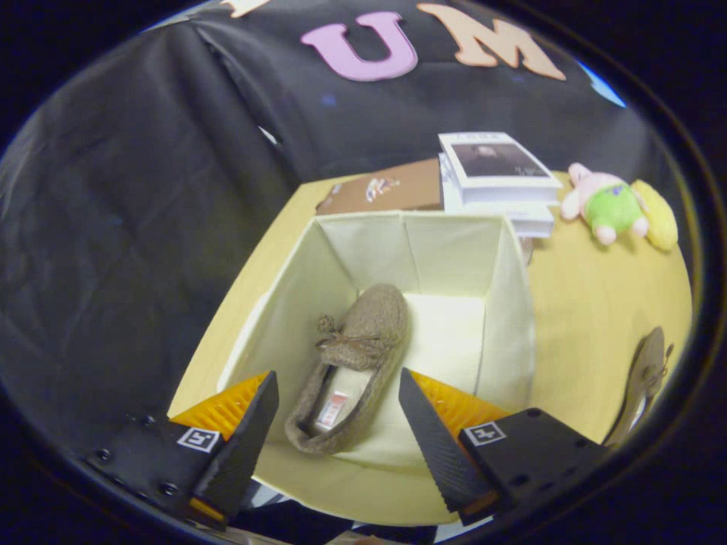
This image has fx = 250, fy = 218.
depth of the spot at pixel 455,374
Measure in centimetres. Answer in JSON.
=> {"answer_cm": 25}
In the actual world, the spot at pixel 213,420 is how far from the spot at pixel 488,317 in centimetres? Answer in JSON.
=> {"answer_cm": 27}
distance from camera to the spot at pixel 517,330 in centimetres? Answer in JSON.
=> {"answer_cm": 15}
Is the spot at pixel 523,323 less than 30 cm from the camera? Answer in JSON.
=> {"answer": true}
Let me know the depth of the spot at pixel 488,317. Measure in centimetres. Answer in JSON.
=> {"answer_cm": 25}
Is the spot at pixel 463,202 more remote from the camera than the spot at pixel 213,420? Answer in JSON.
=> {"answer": true}
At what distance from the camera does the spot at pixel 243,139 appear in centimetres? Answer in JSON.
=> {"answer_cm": 63}
